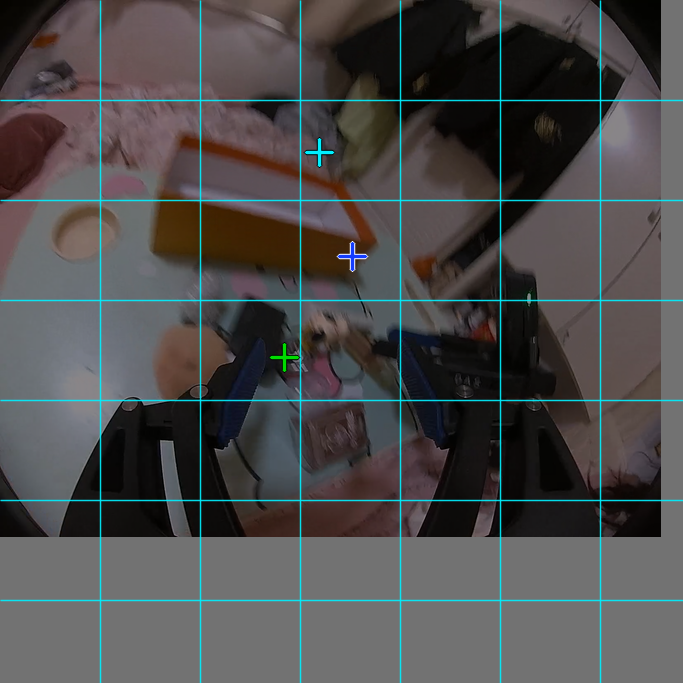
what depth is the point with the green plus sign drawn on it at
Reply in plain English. The distance from the camera to the point with the green plus sign drawn on it comes out to 0.189 meters.
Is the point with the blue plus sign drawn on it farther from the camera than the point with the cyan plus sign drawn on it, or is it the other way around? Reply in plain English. Given the point with the blue plus sign drawn on it and the point with the cyan plus sign drawn on it, the farther one from the lens is the point with the cyan plus sign drawn on it.
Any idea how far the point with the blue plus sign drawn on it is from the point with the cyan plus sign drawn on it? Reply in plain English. The distance of the point with the blue plus sign drawn on it from the point with the cyan plus sign drawn on it is about 1.025 meters.
